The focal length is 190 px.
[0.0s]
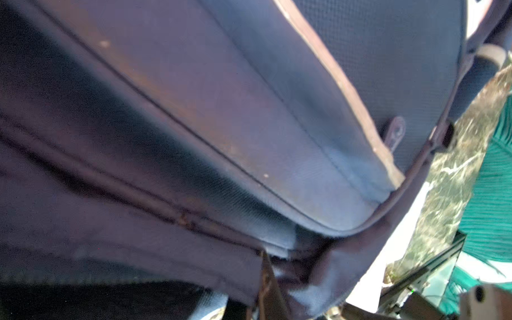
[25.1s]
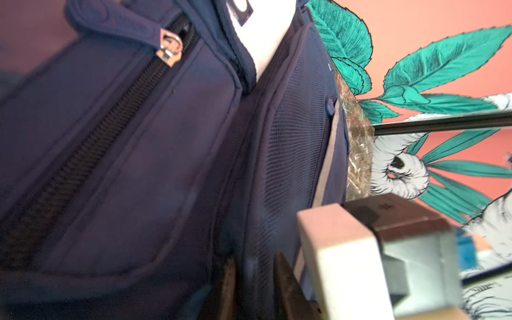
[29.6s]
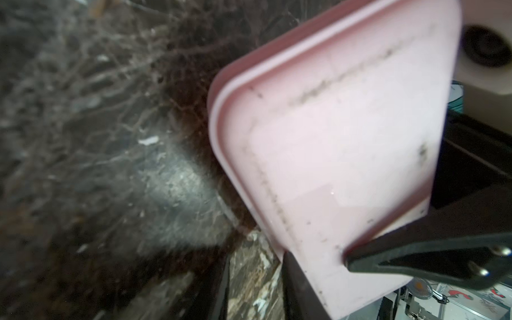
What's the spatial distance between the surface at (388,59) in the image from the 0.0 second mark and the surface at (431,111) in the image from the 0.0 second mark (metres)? That's roughly 0.062m.
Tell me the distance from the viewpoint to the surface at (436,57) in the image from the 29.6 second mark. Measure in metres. Depth: 0.061m.
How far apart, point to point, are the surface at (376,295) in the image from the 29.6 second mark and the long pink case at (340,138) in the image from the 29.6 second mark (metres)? It's about 0.152m.
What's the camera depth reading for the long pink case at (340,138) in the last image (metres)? Close to 0.065m.
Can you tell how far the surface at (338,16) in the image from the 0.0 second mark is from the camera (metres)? The surface at (338,16) in the image from the 0.0 second mark sits about 0.064m away.
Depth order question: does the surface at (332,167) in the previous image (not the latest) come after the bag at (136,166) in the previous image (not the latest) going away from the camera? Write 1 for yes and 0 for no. 1
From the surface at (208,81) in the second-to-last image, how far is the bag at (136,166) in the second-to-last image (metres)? Roughly 0.051m.
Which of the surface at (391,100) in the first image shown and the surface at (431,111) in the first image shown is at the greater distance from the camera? My answer is the surface at (431,111) in the first image shown.
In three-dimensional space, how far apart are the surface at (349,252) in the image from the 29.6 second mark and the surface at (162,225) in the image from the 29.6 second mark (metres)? Looks like 0.102m.
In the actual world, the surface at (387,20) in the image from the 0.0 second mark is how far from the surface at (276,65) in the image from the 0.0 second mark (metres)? Around 0.057m.
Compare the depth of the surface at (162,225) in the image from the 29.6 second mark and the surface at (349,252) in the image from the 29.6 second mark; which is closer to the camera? The surface at (162,225) in the image from the 29.6 second mark, it seems.
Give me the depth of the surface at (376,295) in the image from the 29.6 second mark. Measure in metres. The surface at (376,295) in the image from the 29.6 second mark sits about 0.152m away.
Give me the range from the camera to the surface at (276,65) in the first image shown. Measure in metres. Its depth is about 0.057m.
